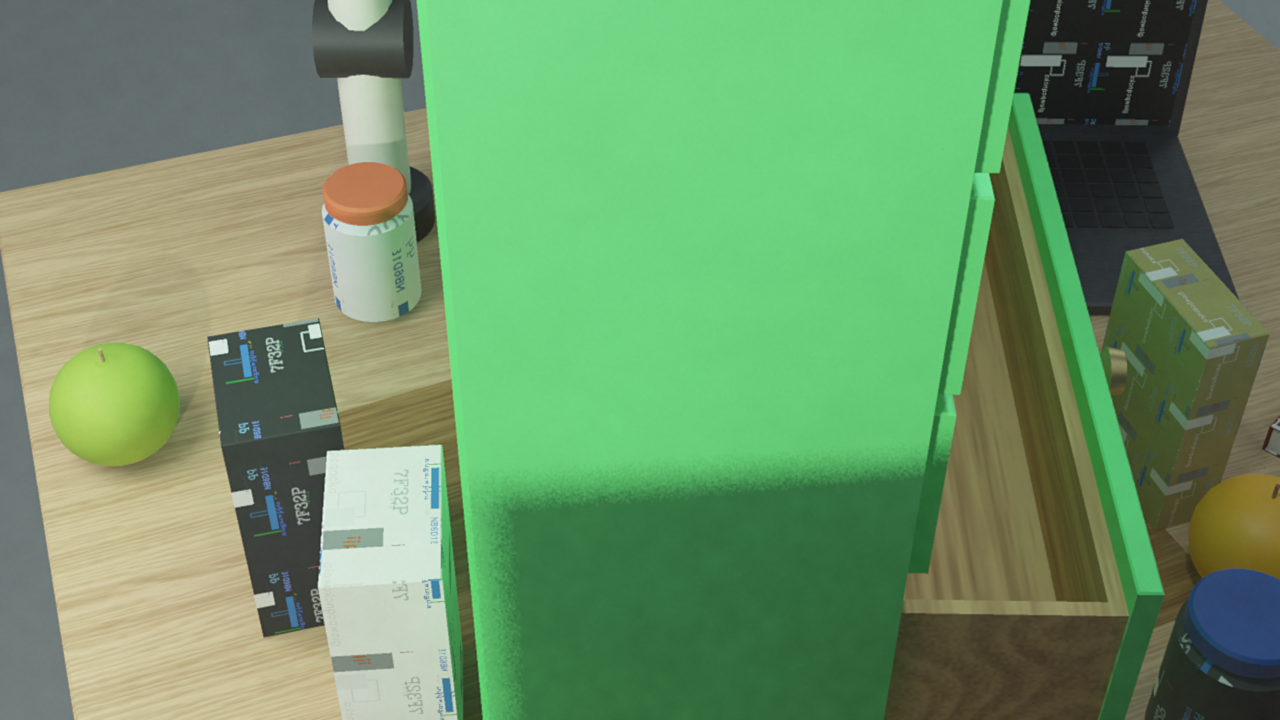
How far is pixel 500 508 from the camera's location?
731 millimetres

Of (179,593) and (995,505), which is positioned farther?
(179,593)

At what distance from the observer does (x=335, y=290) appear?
48.61 inches

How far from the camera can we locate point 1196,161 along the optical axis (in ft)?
4.571

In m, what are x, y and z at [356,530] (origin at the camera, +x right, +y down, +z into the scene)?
(-0.141, 0.085, 0.868)

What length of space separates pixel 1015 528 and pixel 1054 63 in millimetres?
547

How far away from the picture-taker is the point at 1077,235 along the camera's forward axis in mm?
1301

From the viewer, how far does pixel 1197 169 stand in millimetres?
1385

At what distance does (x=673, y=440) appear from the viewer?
27.66 inches

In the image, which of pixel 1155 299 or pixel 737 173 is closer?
pixel 737 173

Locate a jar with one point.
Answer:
(371,242)

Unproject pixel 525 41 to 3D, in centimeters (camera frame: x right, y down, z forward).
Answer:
(-3.8, -10.6, 57.8)

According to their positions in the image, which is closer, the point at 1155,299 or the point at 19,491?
the point at 1155,299

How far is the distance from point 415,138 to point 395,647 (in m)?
0.629

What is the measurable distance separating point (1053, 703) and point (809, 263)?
1.025 ft

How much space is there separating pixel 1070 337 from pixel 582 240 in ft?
1.220

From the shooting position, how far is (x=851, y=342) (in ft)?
2.184

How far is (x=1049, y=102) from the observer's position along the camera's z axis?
1.383m
